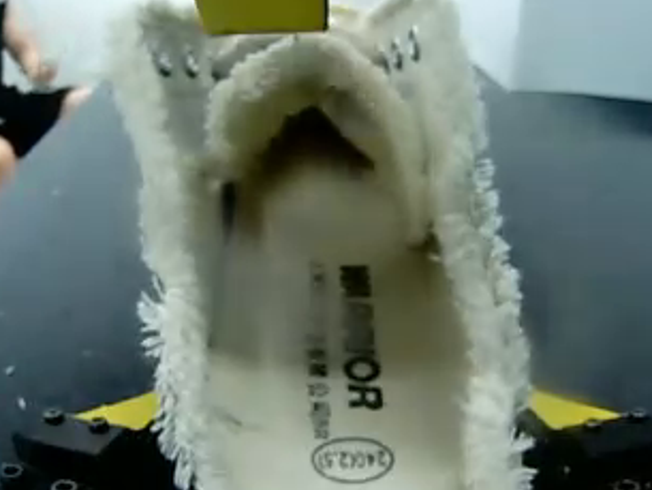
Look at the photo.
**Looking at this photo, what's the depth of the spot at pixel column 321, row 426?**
around 0.091 m

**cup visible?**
no

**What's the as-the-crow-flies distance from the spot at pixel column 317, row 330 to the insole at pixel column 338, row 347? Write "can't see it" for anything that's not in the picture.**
around 0.007 m

